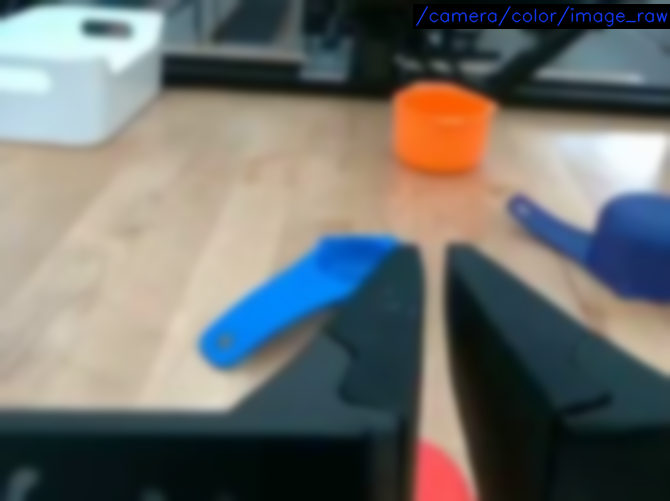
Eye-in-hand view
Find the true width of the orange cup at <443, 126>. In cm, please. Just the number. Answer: 8.2
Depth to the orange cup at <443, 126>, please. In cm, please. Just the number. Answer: 56.0
